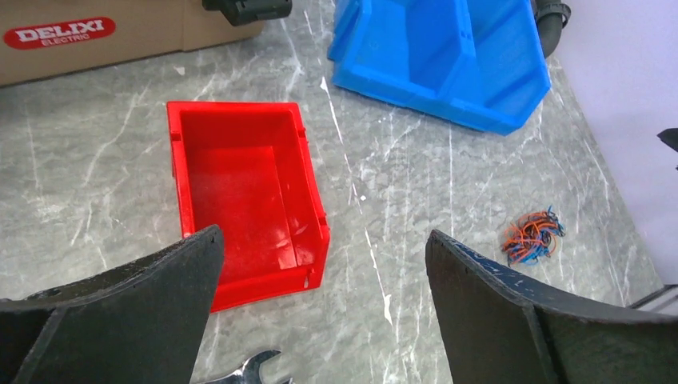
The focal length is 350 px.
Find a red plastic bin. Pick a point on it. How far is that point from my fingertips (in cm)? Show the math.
Where the fingertips would meet: pixel (324, 234), depth ≈ 14.9 cm
Red plastic bin: pixel (180, 168), depth ≈ 28.1 cm
Forward = object depth - fingertip depth = 28.1 - 14.9 = 13.2 cm
Right of the fingertips ≈ -12.3 cm
Down from the fingertips ≈ -3.8 cm
Distance = √(forward² + right² + down²) = √(13.2² + (-12.3)² + (-3.8)²) = 18.4 cm
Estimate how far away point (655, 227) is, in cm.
67.0
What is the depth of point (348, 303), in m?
0.383
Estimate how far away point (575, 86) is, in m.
0.768
